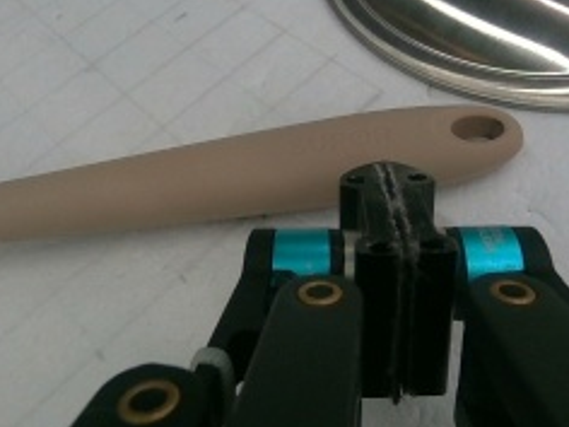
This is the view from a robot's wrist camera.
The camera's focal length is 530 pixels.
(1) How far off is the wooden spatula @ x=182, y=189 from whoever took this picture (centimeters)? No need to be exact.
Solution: Maybe 11cm.
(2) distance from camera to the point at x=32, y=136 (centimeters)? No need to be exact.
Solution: Close to 16cm.
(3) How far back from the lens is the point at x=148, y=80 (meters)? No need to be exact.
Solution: Somewhere near 0.16m.
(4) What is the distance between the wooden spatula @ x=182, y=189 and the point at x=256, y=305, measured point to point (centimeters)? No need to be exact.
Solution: Looks like 4cm.
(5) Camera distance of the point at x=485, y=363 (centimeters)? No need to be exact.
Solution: 6cm from the camera.
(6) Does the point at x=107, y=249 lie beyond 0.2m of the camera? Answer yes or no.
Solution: No
